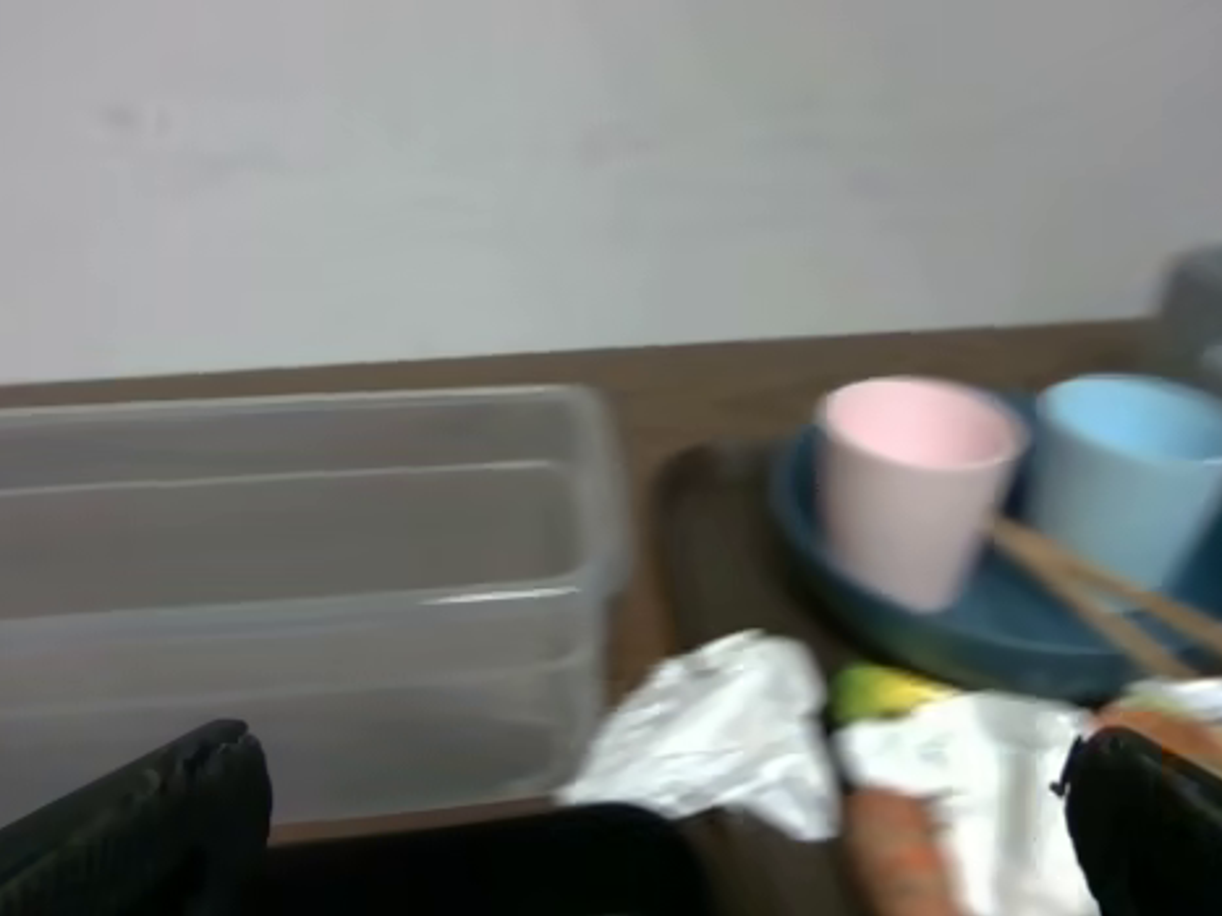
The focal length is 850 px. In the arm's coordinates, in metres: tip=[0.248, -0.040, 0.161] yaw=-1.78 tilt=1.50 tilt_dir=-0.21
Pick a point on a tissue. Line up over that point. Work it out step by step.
Tissue: at (713, 734)
Going straight down, the gripper lands: below the image
Gap right in the image ≈ 0.019 m
Gap up in the image ≈ 0.123 m
Image right, in the arm's axes = (cos(yaw), sin(yaw)) = (cos(-1.78), sin(-1.78)) = (-0.208, -0.978)
Image up, in the arm's axes = (-sin(yaw), cos(yaw)) = (0.978, -0.208)
Move = gap right * image right + gap up * image up = 0.019 * (-0.208, -0.978) + 0.123 * (0.978, -0.208) = (0.116, -0.044) m
Target = tip + move = (0.248, -0.040) + (0.116, -0.044) = (0.364, -0.084) m
Distance to move = sqrt(0.116^2 + (-0.044)^2) = 0.124 m
Lined up before the move (within 0.02 m)? 0.124 >= 0.02, so no
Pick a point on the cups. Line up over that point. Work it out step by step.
Cups: at (922, 485)
Going straight down, the gripper lands: below the image
Gap right in the image ≈ 0.097 m
Gap up in the image ≈ 0.203 m
Image right, in the arm's axes = (cos(yaw), sin(yaw)) = (cos(-1.78), sin(-1.78)) = (-0.208, -0.978)
Image up, in the arm's axes = (-sin(yaw), cos(yaw)) = (0.978, -0.208)
Move = gap right * image right + gap up * image up = 0.097 * (-0.208, -0.978) + 0.203 * (0.978, -0.208) = (0.178, -0.137) m
Target = tip + move = (0.248, -0.040) + (0.178, -0.137) = (0.426, -0.177) m
Distance to move = sqrt(0.178^2 + (-0.137)^2) = 0.225 m
Lined up before the move (within 0.02 m)? 0.225 >= 0.02, so no
